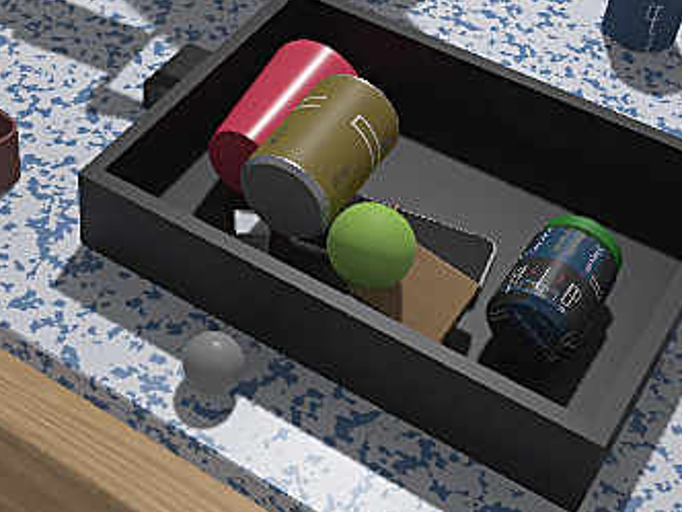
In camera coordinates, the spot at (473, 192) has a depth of 1.066 metres.
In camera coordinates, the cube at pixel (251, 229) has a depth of 0.975 metres.
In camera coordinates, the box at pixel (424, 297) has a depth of 0.939 metres.
